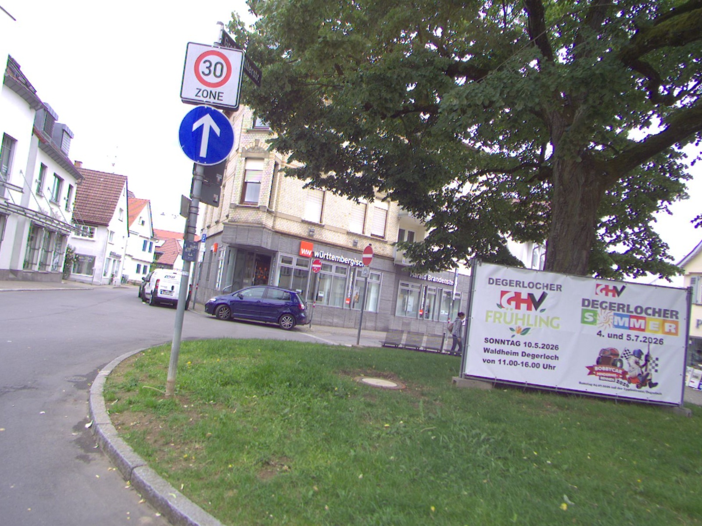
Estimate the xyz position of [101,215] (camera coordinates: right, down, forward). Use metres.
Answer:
(-21.19, -3.86, 35.93)

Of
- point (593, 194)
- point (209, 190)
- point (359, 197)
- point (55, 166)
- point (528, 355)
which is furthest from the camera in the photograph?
point (209, 190)

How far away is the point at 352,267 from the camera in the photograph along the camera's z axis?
2251cm

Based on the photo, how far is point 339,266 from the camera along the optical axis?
866 inches

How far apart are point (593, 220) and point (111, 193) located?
39628 millimetres

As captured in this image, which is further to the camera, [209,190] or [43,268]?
[209,190]

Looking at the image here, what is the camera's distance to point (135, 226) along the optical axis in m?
49.6

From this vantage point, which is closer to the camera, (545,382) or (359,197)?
(545,382)

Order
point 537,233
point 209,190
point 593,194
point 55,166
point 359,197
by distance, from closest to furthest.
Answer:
point 593,194 → point 359,197 → point 537,233 → point 55,166 → point 209,190

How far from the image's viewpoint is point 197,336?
1057 cm

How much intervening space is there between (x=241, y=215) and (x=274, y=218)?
154 cm

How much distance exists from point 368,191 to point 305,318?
7.60m

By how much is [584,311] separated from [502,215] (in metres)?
7.62

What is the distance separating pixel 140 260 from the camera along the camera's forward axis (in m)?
52.7

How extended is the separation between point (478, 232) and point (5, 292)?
53.0 ft

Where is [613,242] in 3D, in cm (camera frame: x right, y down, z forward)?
(672, -50, 1147)

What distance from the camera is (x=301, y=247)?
809 inches

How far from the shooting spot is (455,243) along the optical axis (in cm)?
1209

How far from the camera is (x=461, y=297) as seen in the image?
27.8 metres

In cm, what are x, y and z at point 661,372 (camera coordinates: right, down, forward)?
(489, 167, 703)

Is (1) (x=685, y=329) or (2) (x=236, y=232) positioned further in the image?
(2) (x=236, y=232)

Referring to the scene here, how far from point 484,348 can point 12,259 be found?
23.8 meters

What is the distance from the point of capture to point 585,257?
7966 mm
